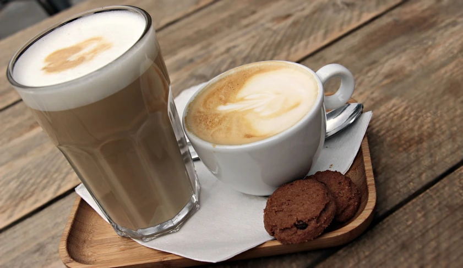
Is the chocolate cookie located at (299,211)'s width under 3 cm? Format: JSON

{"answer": false}

